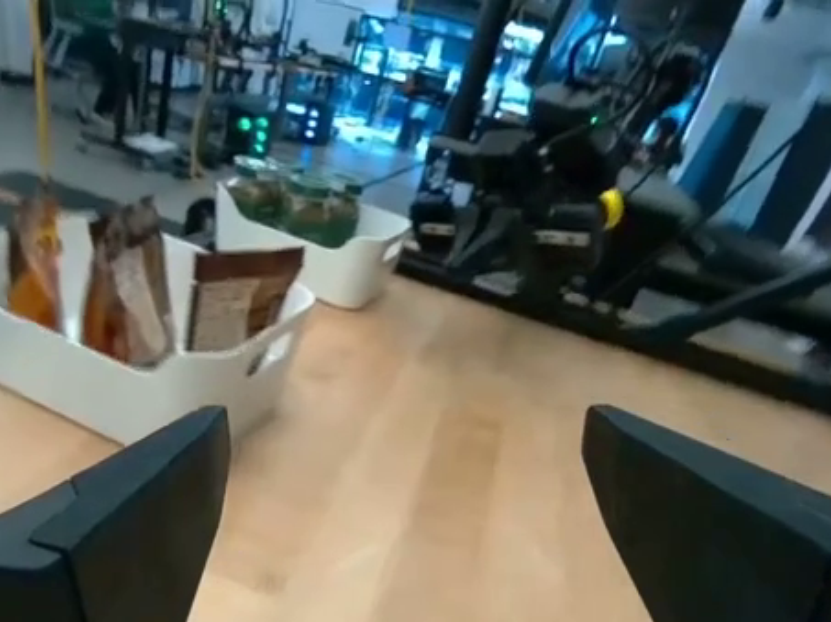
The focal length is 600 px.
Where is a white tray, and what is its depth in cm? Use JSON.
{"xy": [347, 272], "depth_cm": 61.9}
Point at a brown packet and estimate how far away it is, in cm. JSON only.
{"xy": [127, 327], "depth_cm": 32.0}
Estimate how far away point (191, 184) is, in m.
4.309
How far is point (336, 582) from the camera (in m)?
0.293
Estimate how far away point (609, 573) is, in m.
0.347
